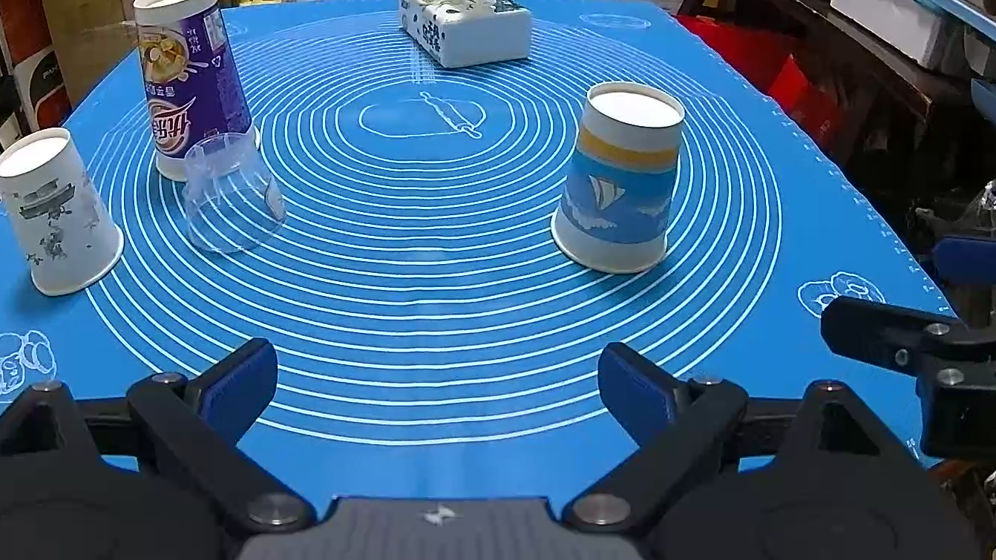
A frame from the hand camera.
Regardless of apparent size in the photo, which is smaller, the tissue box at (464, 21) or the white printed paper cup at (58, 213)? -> the white printed paper cup
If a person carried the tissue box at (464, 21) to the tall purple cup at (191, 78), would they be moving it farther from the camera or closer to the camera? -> closer
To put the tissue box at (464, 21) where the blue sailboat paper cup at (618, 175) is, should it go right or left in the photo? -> right
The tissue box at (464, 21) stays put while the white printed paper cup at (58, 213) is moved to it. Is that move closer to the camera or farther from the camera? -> farther
